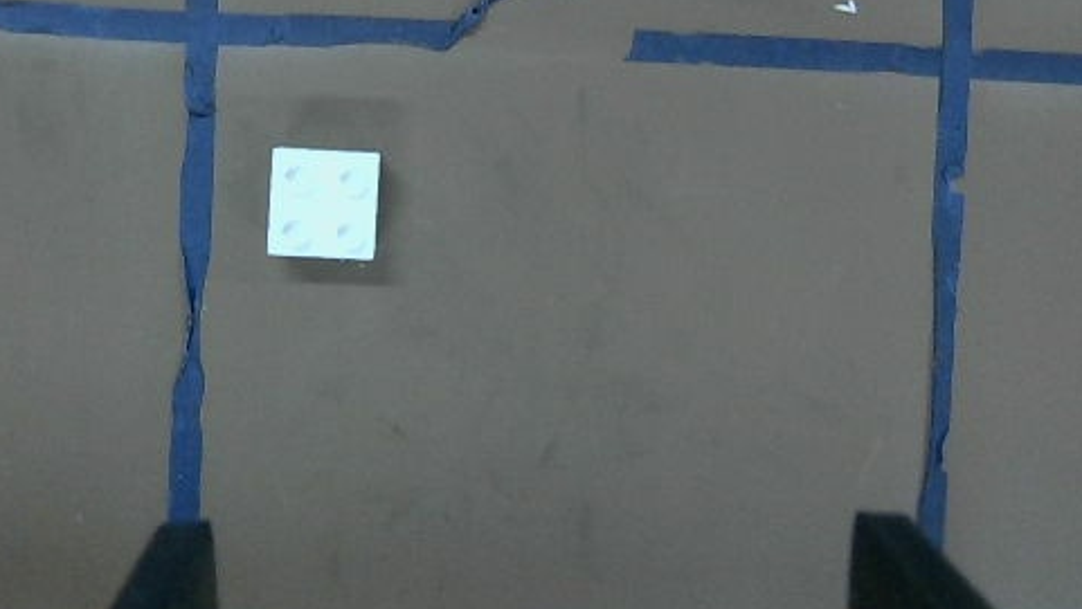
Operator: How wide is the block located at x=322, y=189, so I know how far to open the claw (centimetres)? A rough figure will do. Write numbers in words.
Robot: three centimetres
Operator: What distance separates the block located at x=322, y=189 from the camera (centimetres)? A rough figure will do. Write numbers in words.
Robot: thirty-one centimetres
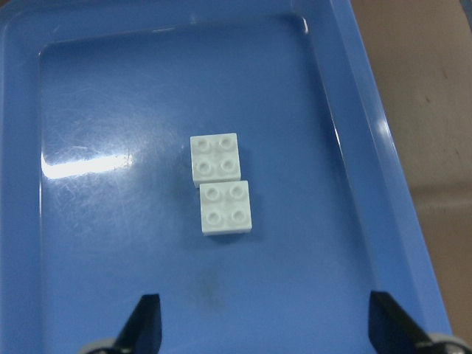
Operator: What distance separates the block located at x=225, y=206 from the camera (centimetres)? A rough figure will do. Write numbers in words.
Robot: twenty-two centimetres
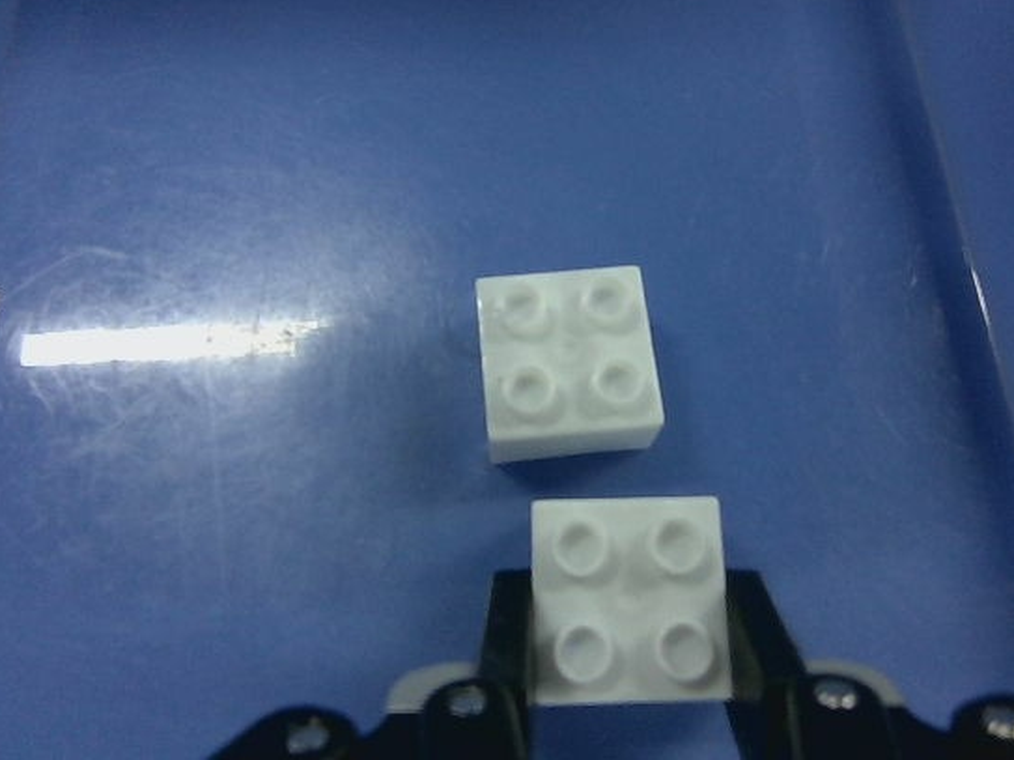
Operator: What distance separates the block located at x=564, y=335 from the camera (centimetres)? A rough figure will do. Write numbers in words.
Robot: sixteen centimetres
